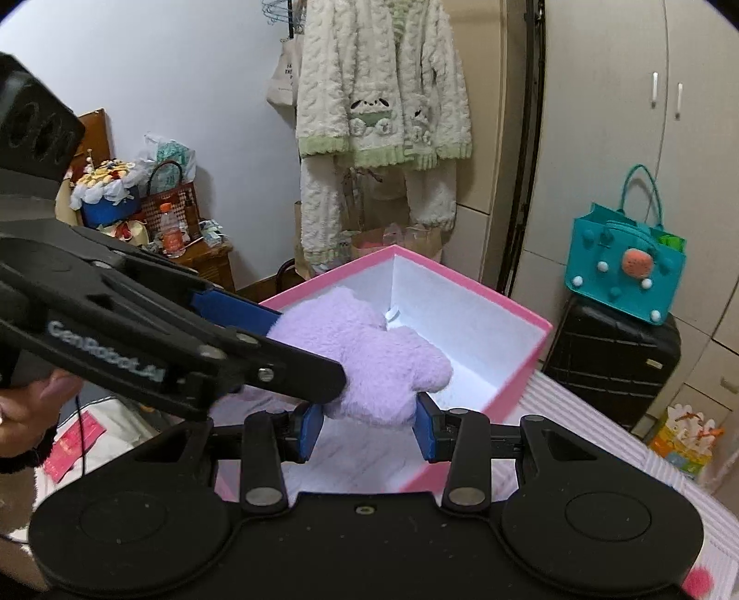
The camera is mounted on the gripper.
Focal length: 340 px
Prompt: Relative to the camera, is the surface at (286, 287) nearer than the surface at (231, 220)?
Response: No

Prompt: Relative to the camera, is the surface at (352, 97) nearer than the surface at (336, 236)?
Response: Yes

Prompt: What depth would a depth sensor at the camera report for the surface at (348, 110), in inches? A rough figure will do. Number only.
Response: 30

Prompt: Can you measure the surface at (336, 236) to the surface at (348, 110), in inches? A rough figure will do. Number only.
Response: 15

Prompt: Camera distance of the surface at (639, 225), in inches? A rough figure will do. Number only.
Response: 24

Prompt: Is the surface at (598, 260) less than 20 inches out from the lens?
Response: No

